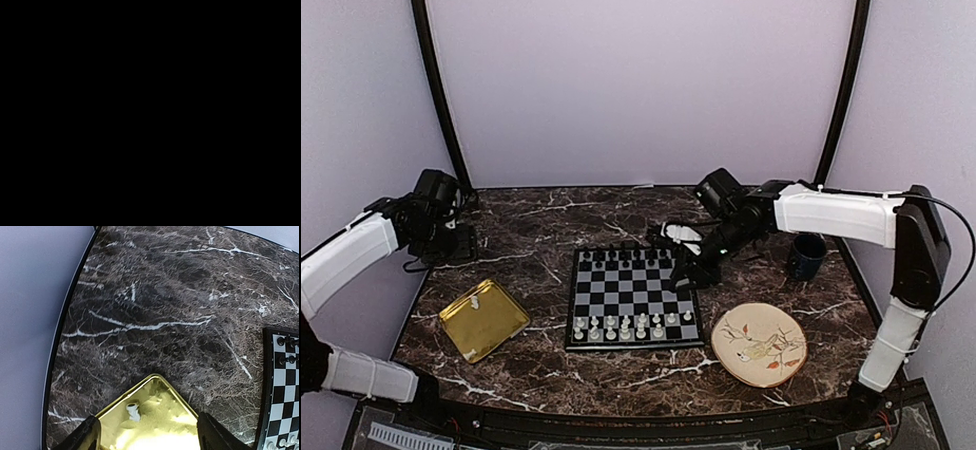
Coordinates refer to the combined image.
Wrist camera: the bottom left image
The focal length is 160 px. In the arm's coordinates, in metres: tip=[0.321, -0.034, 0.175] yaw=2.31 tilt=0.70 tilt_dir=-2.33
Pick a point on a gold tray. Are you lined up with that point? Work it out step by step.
Gold tray: at (159, 431)
Going straight down, the gripper lands at: (154, 400)
Offset right in the picture ≈ 0.006 m
Offset up in the picture ≈ -0.056 m
Picture right, in the arm's axes = (cos(yaw), sin(yaw)) = (cos(2.31), sin(2.31)) = (-0.674, 0.739)
Picture up, in the arm's axes = (-sin(yaw), cos(yaw)) = (-0.739, -0.674)
Move = offset right × picture right + offset up × picture up = 0.006 × (-0.674, 0.739) + (-0.056) × (-0.739, -0.674) = (0.037, 0.042) m
Target = tip + move = (0.321, -0.034) + (0.037, 0.042) = (0.358, 0.008) m
Length of the move = √(0.037² + 0.042²) = 0.056 m
Lined up (within 0.02 m)? 0.056 ≥ 0.02, so no
